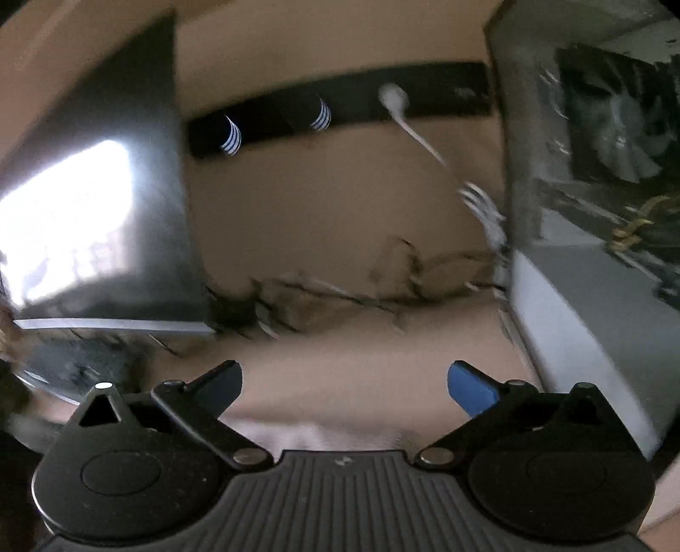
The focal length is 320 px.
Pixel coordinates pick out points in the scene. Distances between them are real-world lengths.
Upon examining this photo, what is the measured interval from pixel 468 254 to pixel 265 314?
1.039 ft

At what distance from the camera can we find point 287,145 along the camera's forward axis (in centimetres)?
44.0

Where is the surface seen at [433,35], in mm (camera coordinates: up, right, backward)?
(361, 128, -334)

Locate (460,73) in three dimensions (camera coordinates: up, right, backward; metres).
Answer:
(0.298, 0.162, -0.348)

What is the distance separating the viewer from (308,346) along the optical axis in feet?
1.463

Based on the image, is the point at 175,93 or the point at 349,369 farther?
the point at 349,369

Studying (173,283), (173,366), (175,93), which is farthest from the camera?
(173,366)

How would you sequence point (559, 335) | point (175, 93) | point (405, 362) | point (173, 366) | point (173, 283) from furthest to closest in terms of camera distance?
point (173, 366), point (405, 362), point (173, 283), point (175, 93), point (559, 335)

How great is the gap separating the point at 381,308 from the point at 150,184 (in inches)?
14.43

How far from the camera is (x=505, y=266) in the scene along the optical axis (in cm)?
39.8

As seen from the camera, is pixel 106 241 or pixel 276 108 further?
pixel 276 108

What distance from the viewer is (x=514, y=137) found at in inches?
11.23

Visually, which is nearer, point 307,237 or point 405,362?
point 405,362

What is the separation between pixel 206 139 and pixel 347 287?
346 millimetres

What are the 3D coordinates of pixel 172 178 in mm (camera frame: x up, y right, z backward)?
(119, -187, -296)

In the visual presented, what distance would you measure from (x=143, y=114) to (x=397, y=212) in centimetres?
37.1

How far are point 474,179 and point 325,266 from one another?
0.264 m

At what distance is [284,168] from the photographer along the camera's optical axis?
0.456 m

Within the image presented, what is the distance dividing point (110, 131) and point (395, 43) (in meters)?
0.409

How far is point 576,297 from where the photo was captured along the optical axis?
20.9 cm

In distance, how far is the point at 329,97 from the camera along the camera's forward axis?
398 mm

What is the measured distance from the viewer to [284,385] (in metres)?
0.377

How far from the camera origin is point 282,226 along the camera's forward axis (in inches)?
19.32
